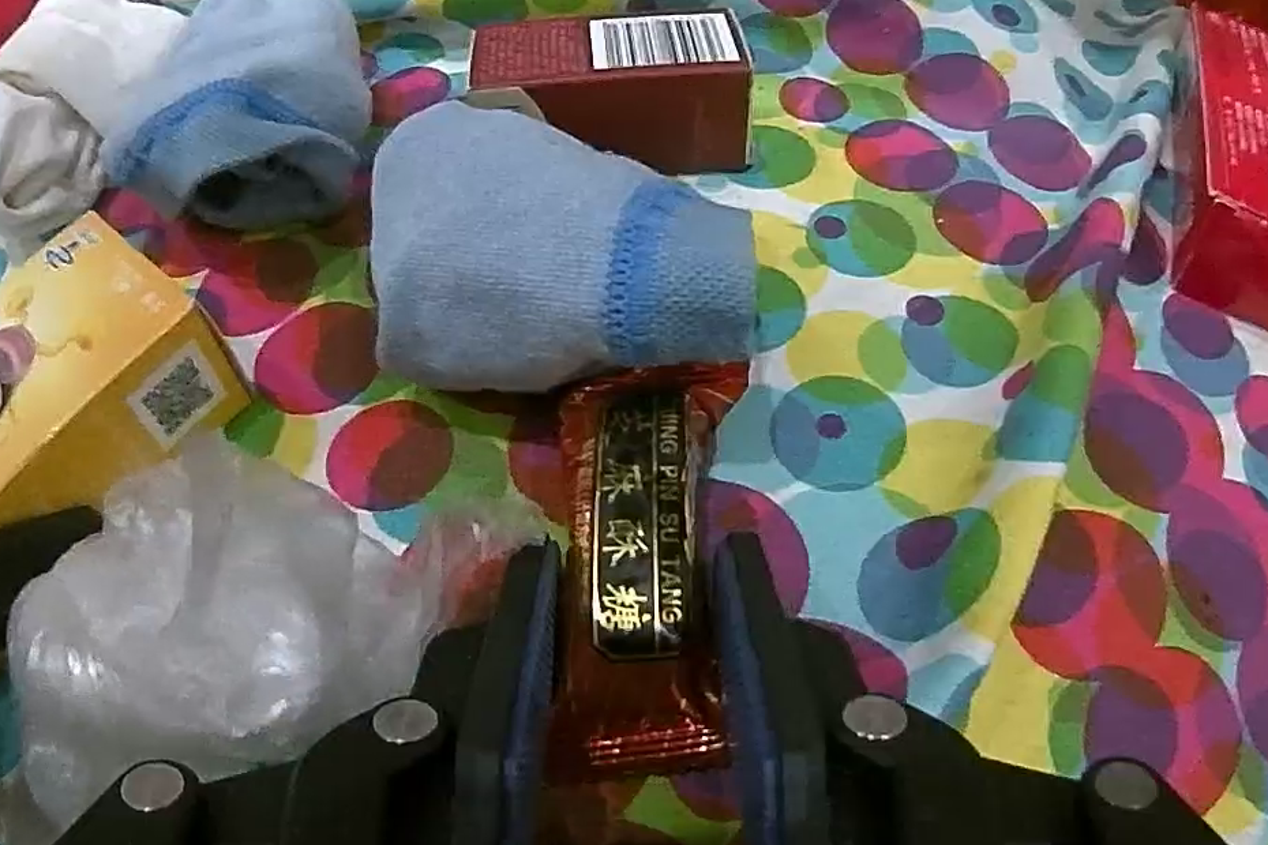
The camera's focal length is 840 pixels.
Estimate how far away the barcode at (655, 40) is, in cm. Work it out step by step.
True size ≈ 3.2 cm
Endpoints: (592, 44), (734, 36)
Apparent size = √((734 − 592)² + (44 − 36)²) = 142 px
Distance from the camera = focal length × true size / apparent size = 840 × 3.2 / 142 = 18.9 cm
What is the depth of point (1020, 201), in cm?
18.5
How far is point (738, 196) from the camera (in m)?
0.187
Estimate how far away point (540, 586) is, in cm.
10.4
